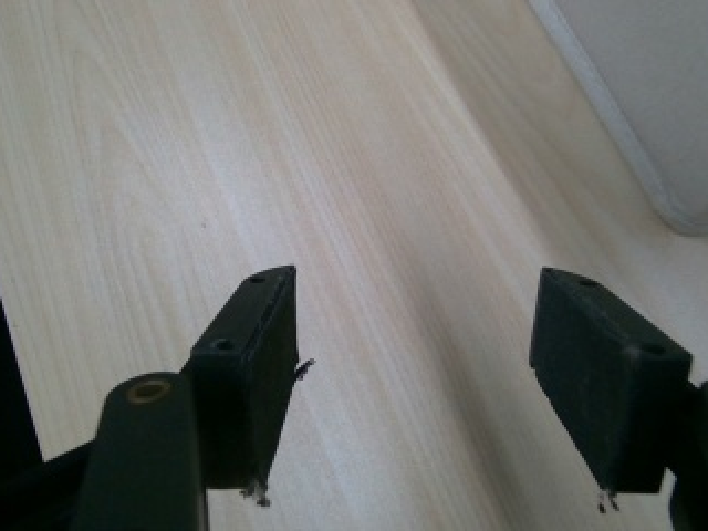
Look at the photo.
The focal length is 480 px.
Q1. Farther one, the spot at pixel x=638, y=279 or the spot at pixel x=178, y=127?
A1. The spot at pixel x=178, y=127.

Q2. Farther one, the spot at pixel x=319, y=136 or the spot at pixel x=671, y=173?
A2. The spot at pixel x=319, y=136.

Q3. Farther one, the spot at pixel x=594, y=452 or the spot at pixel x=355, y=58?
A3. The spot at pixel x=355, y=58.

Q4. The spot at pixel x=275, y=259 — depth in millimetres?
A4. About 181 mm.

